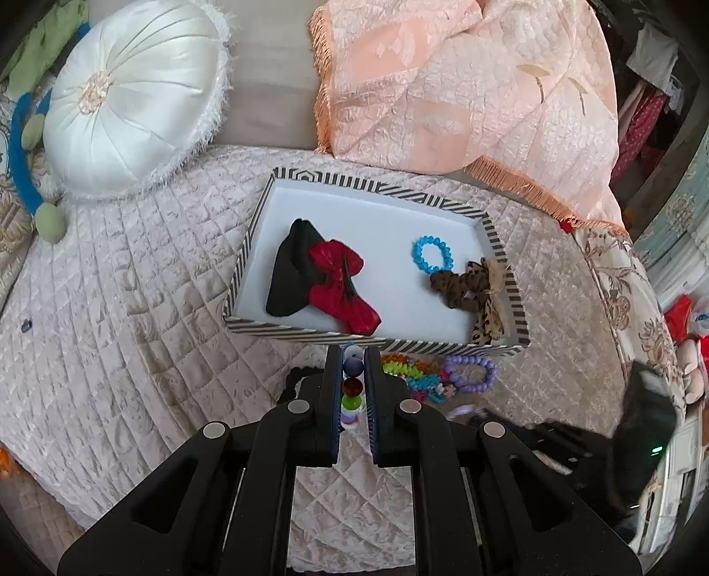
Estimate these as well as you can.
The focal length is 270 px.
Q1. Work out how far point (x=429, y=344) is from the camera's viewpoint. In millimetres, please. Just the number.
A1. 244

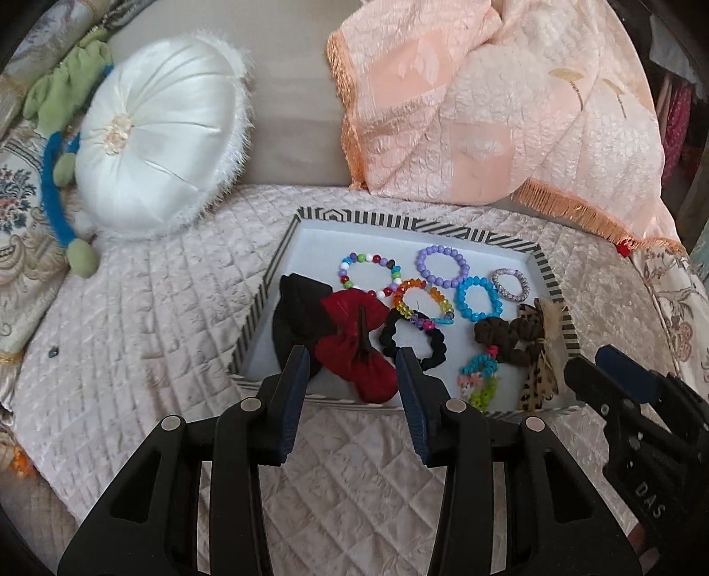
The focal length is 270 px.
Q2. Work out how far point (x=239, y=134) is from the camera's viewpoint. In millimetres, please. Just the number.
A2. 325

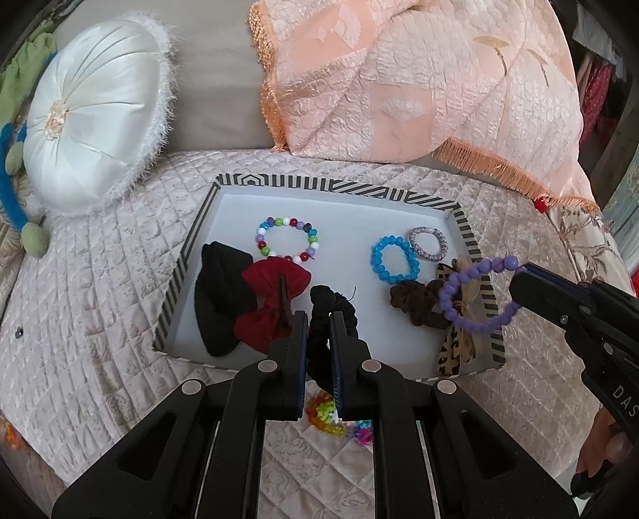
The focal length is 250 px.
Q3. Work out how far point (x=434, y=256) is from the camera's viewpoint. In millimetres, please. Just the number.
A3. 271

